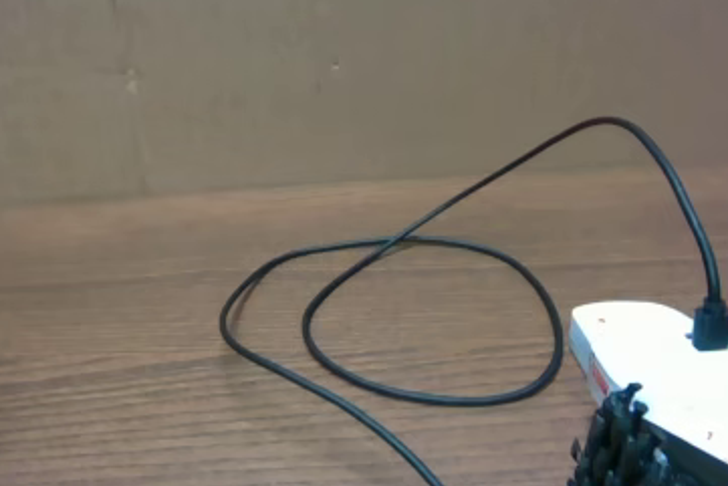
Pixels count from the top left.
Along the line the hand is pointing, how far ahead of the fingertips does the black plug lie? 166 millimeters
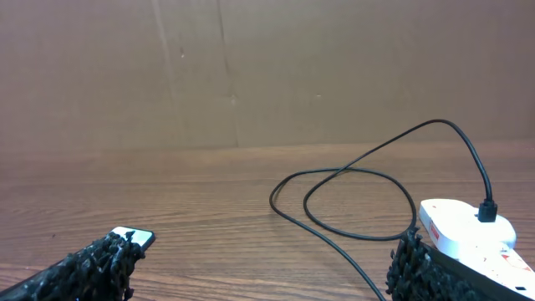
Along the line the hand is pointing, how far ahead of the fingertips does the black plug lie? 151 millimeters
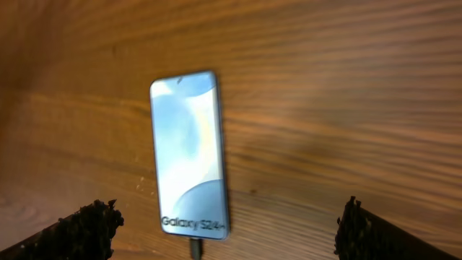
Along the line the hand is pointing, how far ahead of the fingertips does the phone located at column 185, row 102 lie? 144 millimeters
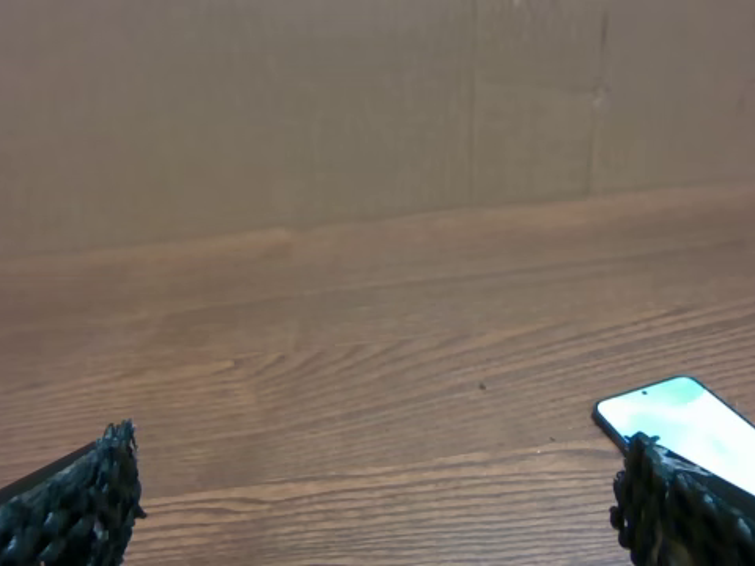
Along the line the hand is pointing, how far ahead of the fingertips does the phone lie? 173 millimeters
